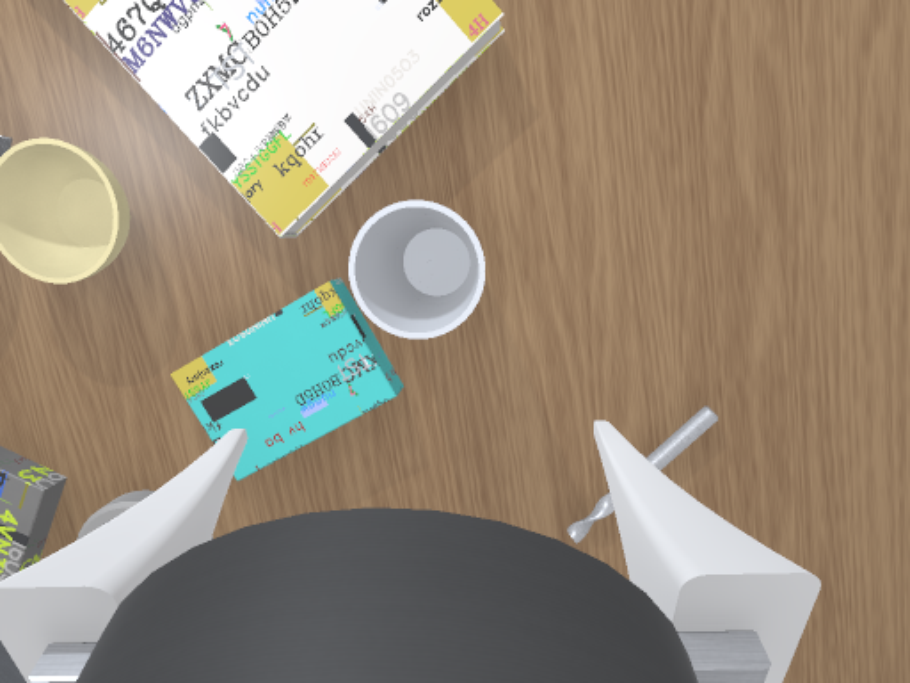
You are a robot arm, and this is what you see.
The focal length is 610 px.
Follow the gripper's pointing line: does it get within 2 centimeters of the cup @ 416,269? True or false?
False.

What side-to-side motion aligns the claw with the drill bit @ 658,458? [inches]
5.1 inches right.

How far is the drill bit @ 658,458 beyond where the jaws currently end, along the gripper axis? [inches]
6.6 inches.

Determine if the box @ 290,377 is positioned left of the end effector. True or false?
True.

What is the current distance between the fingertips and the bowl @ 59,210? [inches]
13.7 inches.

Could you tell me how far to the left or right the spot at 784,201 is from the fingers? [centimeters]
19.1 centimeters right.

